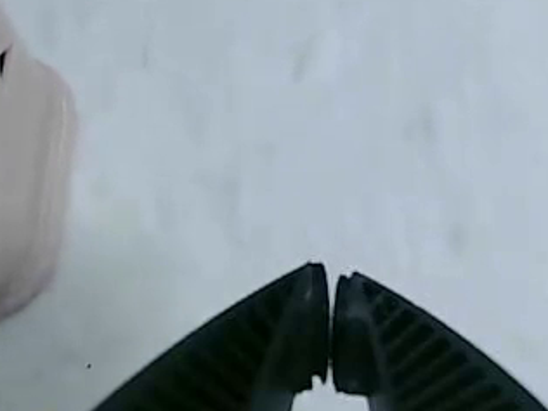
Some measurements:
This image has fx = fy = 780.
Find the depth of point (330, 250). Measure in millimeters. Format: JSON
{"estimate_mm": 227}

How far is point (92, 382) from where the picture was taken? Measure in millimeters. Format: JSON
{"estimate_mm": 219}

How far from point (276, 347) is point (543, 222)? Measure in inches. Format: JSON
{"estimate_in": 5.4}

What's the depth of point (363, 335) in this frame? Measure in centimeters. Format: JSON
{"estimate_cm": 12.1}

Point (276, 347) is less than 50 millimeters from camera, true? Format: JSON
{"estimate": false}

